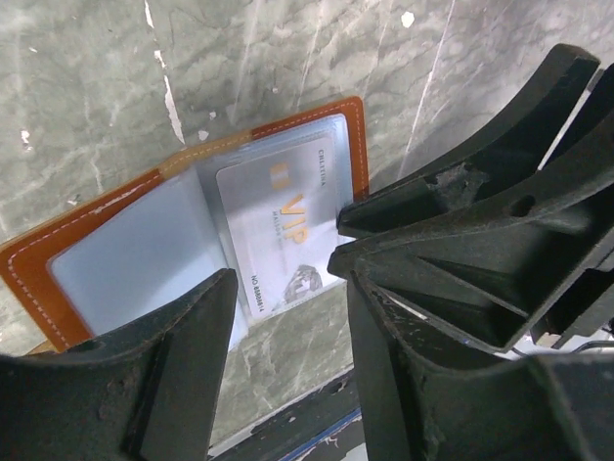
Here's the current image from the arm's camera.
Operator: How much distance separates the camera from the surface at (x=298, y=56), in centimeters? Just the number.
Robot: 16.0
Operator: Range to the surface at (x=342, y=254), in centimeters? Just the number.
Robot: 16.6
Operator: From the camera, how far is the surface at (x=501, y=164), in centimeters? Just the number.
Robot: 16.2
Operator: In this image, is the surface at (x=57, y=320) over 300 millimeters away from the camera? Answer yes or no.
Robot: no
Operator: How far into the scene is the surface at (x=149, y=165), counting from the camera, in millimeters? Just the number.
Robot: 148
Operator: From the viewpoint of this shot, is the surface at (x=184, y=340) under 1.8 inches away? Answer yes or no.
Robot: no
